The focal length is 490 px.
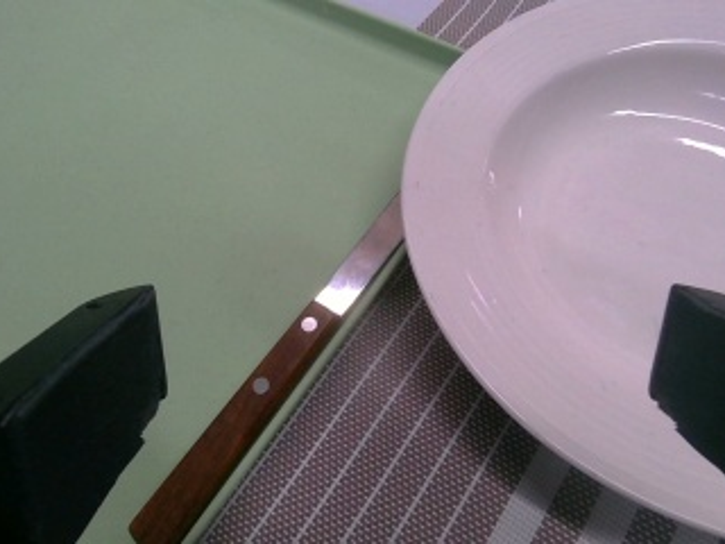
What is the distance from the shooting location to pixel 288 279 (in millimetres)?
202

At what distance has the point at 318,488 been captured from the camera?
0.549ft

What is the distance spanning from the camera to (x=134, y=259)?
21.1 centimetres

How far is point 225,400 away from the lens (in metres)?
0.182

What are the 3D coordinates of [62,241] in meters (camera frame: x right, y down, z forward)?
(-0.135, -0.014, 0.218)

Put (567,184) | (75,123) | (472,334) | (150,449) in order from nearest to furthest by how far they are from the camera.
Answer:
(472,334) → (150,449) → (567,184) → (75,123)

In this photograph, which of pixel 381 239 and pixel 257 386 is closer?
pixel 257 386

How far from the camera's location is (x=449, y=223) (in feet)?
0.572

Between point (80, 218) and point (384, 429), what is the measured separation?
16.6cm

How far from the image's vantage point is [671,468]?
13.3cm

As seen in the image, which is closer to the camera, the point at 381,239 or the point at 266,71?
the point at 381,239

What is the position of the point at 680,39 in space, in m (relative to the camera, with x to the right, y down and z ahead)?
(0.132, -0.097, 0.204)

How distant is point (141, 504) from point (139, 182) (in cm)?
14.0

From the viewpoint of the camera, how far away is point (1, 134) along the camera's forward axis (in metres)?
0.249

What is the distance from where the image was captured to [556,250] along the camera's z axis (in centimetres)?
19.0

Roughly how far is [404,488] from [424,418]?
2.4 cm

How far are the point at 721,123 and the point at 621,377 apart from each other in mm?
121

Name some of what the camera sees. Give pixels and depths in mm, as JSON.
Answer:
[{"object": "plate", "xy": [651, 227], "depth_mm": 192}, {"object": "knife", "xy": [254, 397], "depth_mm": 170}]
